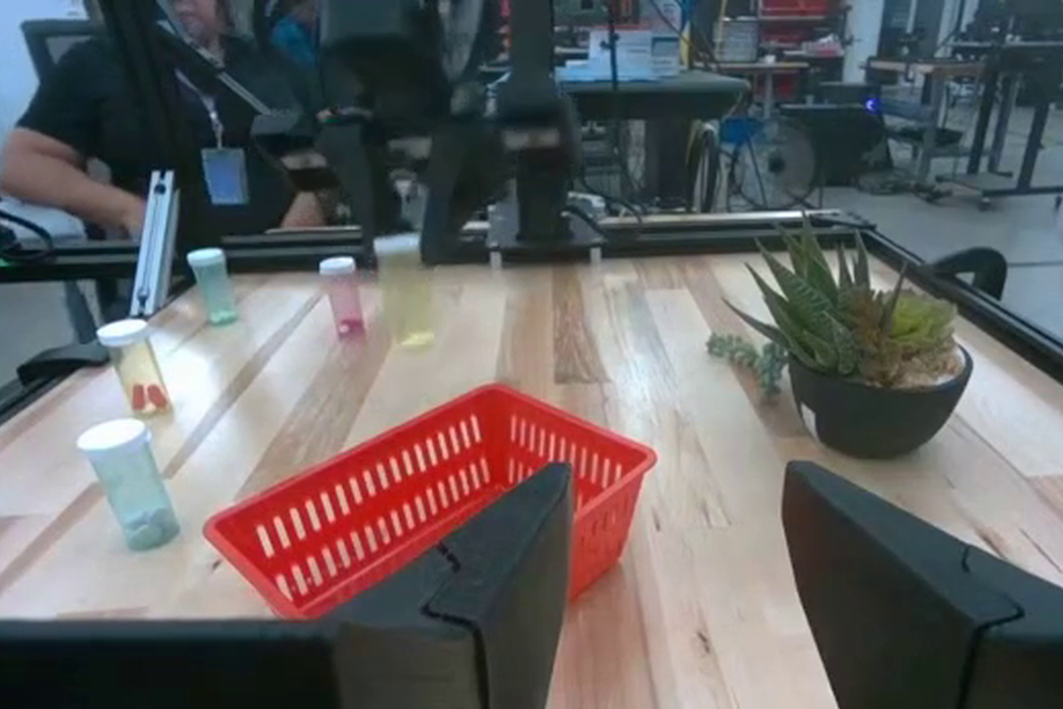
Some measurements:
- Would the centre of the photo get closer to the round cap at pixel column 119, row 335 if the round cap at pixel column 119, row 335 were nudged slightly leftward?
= no
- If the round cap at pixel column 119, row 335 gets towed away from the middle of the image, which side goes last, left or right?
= right
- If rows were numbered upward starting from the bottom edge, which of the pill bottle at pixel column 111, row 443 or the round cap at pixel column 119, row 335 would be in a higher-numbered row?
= the round cap
